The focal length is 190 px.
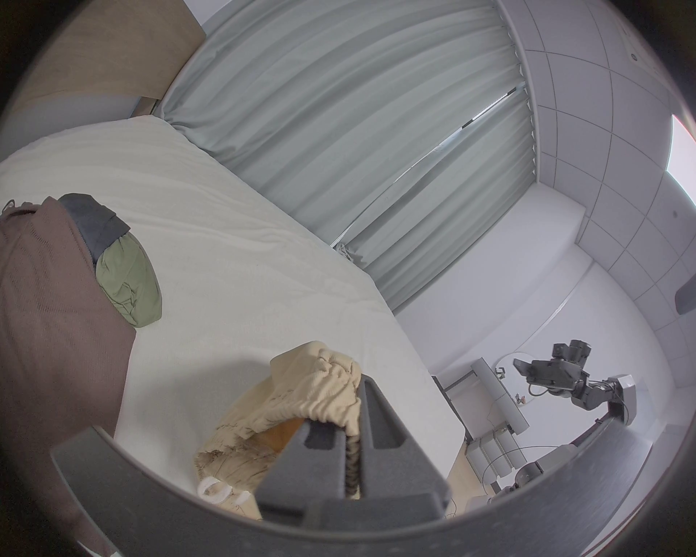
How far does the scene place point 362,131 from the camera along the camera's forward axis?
0.942 meters

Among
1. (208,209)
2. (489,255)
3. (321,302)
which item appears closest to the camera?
(208,209)

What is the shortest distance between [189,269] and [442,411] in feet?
3.795

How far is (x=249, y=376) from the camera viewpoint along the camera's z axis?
0.272 meters

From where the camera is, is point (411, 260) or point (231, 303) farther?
point (411, 260)

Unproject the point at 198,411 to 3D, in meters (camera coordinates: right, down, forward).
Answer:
(-0.191, 0.170, 0.168)

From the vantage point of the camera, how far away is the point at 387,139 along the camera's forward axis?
1.017 metres

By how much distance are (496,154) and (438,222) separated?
912mm

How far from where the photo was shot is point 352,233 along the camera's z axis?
4.742 feet

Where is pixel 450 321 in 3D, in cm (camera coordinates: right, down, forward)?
(122.1, 51.3, 203.7)

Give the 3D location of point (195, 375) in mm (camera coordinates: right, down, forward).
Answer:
(-213, 136, 200)

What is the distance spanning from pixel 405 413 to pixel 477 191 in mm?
1938

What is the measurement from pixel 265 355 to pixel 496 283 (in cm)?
244.5

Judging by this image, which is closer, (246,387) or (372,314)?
(246,387)

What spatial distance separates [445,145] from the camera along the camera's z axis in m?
1.140

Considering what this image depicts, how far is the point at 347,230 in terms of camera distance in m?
1.415

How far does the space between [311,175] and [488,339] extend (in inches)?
98.28

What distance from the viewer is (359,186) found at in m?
1.190

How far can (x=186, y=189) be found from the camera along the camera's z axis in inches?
17.10

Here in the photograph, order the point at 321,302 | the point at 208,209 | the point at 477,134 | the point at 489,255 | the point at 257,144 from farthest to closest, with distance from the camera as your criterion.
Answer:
the point at 489,255
the point at 477,134
the point at 257,144
the point at 321,302
the point at 208,209

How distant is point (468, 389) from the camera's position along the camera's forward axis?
198.1cm

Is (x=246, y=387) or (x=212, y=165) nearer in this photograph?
(x=246, y=387)

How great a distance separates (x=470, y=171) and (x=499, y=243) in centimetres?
109.5
